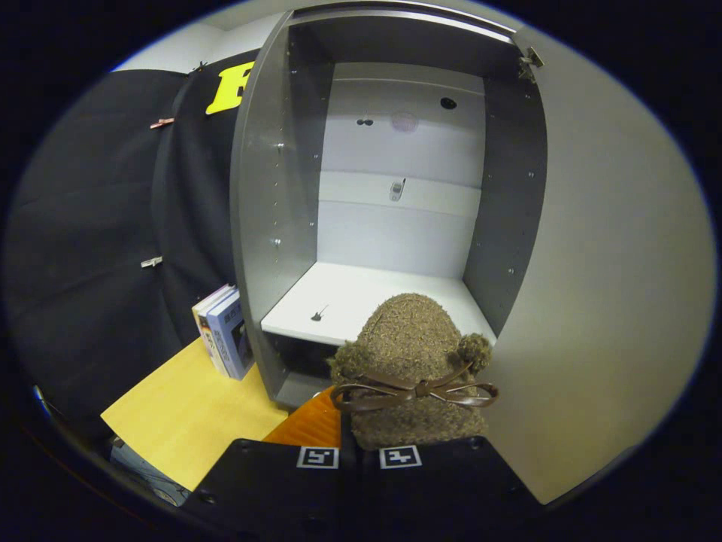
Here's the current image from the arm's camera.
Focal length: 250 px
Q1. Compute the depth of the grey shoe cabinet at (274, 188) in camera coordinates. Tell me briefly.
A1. The camera is 12.5 inches from the grey shoe cabinet at (274, 188).

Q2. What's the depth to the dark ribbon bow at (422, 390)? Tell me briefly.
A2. It's about 4.0 inches away.

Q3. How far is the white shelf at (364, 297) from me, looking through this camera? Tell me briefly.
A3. Close to 16.1 inches.

